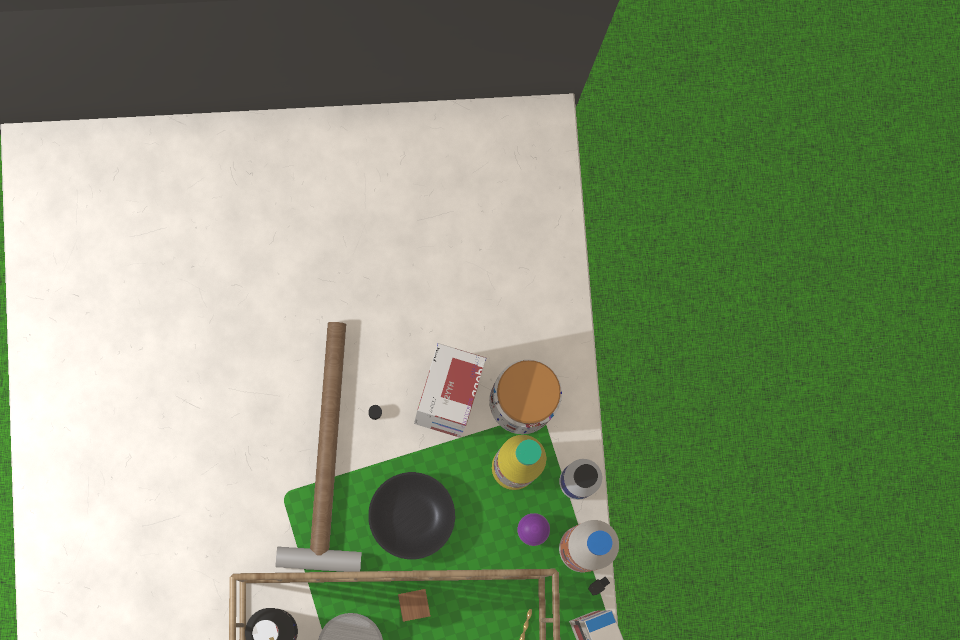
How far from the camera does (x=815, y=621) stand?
122.31 inches

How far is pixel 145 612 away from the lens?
242.3 cm

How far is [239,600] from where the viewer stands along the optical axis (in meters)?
2.426

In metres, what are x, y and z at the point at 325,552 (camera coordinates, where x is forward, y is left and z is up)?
(2.426, 0.201, -0.303)

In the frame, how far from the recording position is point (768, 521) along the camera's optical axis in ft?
10.265

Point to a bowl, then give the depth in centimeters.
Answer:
(411, 515), 245.9 centimeters

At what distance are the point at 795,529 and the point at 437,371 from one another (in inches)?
40.50

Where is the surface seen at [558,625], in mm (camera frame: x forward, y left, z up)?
(2262, -95, -371)

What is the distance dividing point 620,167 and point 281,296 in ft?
2.971

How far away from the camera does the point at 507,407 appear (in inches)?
93.58

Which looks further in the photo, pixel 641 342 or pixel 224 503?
pixel 641 342

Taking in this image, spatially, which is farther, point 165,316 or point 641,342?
point 641,342

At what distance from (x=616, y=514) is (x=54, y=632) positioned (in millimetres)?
1054

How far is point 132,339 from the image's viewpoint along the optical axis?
2.478m

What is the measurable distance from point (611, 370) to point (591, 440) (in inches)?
26.32

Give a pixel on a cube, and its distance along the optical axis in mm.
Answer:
(414,605), 2409 mm

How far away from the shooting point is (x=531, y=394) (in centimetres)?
238.1

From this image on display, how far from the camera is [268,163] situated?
99.51 inches

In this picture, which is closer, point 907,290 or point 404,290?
point 404,290
